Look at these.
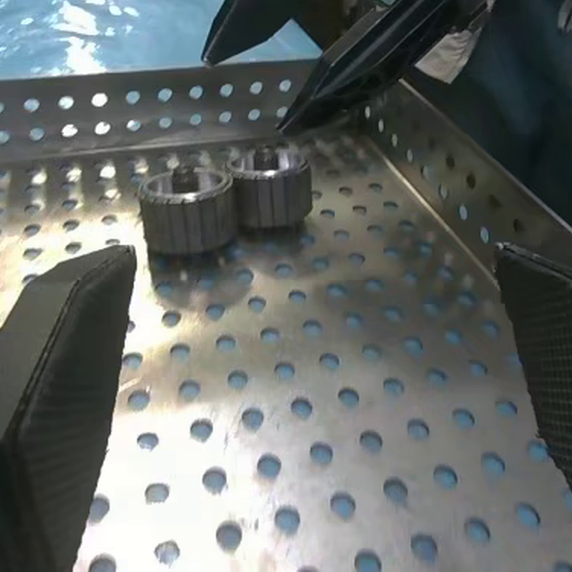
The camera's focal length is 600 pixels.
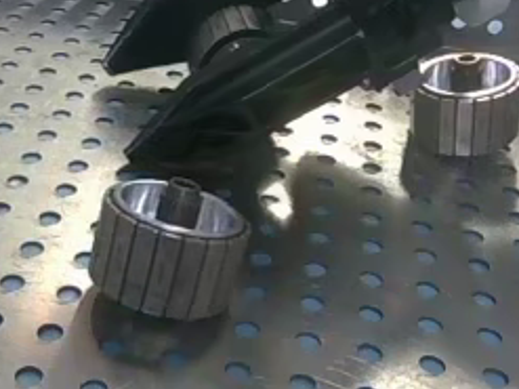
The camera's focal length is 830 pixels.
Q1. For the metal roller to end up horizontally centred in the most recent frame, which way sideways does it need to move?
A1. right

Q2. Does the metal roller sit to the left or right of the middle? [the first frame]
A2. left

